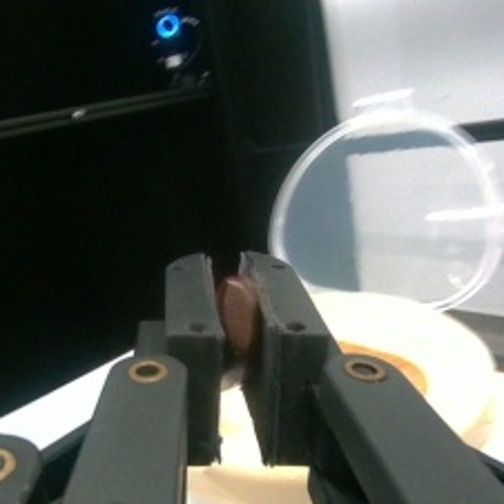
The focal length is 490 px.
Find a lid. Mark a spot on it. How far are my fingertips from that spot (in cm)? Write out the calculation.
Where the fingertips would meet: pixel (220, 295), depth: about 11.2 cm
Lid: pixel (389, 228), depth: about 31.6 cm
Ahead = object depth - fingertip depth = 31.6 - 11.2 = 20.4 cm
Right of the fingertips: about 12.7 cm
Down from the fingertips: about -3.2 cm
Distance = sqrt(ahead^2 + right^2 + down^2) = sqrt(20.4^2 + 12.7^2 + (-3.2)^2) = 24.2 cm
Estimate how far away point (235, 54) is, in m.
1.522
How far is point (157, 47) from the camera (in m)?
1.429
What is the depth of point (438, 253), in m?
0.289
